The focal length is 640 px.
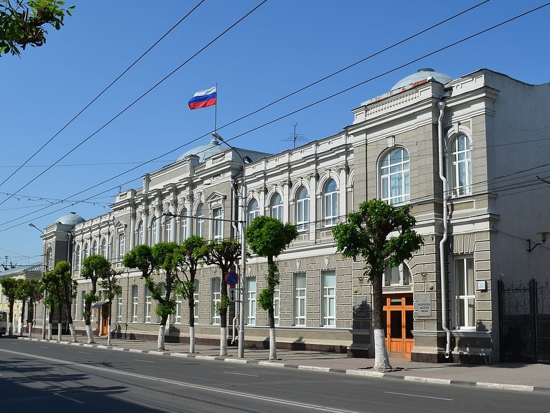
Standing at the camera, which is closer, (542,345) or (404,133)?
(542,345)

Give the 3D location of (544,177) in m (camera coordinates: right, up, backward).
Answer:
(11.24, 1.19, -26.70)

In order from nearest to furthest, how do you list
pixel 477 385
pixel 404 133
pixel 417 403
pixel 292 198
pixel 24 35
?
pixel 24 35
pixel 417 403
pixel 477 385
pixel 404 133
pixel 292 198

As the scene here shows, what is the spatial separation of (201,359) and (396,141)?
1345cm

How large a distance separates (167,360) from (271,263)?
20.5ft

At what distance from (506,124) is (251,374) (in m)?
14.1

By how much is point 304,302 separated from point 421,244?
11802mm

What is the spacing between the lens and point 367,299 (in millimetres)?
28219

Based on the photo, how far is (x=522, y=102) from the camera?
26.7m

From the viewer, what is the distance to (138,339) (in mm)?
50594

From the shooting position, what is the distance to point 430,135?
26.0m

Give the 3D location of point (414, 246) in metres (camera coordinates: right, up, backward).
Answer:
(4.93, -1.40, -22.53)

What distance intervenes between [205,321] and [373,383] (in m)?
24.1

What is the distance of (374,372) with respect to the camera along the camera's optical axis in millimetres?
21594

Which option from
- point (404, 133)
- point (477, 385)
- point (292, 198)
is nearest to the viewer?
point (477, 385)

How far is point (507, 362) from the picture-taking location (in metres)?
23.6

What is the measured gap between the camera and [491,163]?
24.6 meters

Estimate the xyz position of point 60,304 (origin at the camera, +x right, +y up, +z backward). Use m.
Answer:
(-17.20, -7.85, -51.22)

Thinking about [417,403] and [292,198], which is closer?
[417,403]

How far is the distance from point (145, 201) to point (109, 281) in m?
8.35

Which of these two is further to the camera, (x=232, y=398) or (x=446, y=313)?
(x=446, y=313)

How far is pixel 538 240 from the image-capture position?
2614cm

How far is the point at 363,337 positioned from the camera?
93.1ft
